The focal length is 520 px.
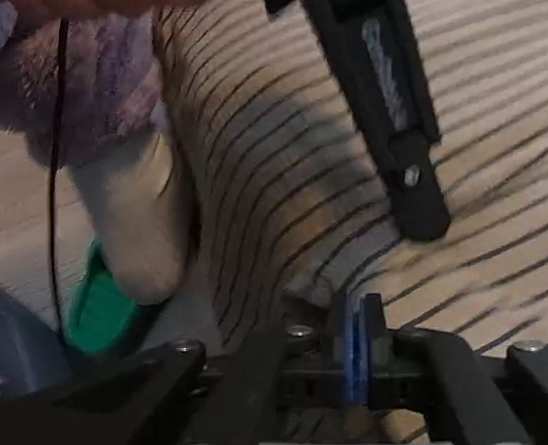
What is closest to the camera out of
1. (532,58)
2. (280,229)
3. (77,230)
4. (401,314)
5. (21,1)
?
(21,1)

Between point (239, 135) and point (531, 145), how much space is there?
0.405 feet

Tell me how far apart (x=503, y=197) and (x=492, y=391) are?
12.8 cm

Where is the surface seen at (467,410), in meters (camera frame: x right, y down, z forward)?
(0.026, 0.026, 0.066)

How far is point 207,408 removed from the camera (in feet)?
0.233

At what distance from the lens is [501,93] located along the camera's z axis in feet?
0.717

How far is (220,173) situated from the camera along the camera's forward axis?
22.8 cm

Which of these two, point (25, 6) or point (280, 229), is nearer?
point (25, 6)

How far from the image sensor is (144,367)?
0.083 m

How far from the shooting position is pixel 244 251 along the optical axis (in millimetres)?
212

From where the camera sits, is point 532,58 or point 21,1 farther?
point 532,58

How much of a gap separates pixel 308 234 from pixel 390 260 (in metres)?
0.032

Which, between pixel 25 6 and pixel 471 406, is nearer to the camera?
pixel 471 406

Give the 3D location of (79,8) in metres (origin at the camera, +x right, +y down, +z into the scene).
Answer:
(-0.058, -0.060, 0.137)

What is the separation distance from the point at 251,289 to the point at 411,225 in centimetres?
7.2

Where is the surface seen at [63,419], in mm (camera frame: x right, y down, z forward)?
(-30, 27, 65)

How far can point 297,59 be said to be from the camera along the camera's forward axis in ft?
0.786

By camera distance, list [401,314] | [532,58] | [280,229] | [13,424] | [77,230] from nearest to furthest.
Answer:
[13,424] < [401,314] < [280,229] < [532,58] < [77,230]

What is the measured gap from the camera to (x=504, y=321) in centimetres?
15.8

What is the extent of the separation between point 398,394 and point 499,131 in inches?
6.03

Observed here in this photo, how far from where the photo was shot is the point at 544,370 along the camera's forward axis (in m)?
0.074

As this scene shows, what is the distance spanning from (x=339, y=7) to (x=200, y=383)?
76 mm

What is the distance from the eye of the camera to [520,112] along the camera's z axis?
211 mm
